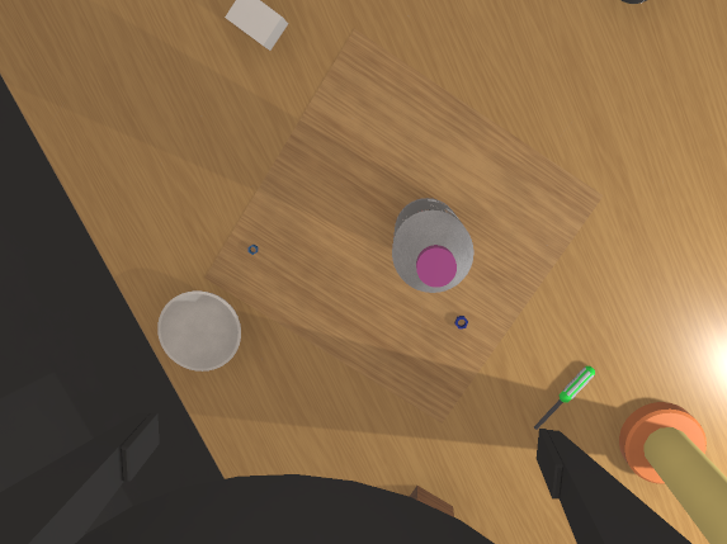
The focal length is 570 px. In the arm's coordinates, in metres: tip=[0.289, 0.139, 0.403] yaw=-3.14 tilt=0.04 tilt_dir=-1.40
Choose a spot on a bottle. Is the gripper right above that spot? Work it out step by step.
Bottle: at (433, 239)
Spot straight below the gripper: (391, 212)
Error right in the picture ≈ 0.036 m
Error up in the picture ≈ -0.001 m
Picture right, in the arm's axes = (cos(yaw), sin(yaw)) = (cos(-3.14), sin(-3.14)) = (-1.000, -0.002)
Picture up, in the arm's axes = (-sin(yaw), cos(yaw)) = (0.002, -1.000)
Move = error right × picture right + error up × picture up = 0.036 × (-1.000, -0.002) + (-0.001) × (0.002, -1.000) = (-0.036, 0.001) m
New position = tip + move = (0.289, 0.139) + (-0.036, 0.001) = (0.253, 0.140) m
Distance to move = √((-0.036)² + 0.001²) = 0.036 m
Lined up (within 0.02 m)? 0.036 ≥ 0.02, so no
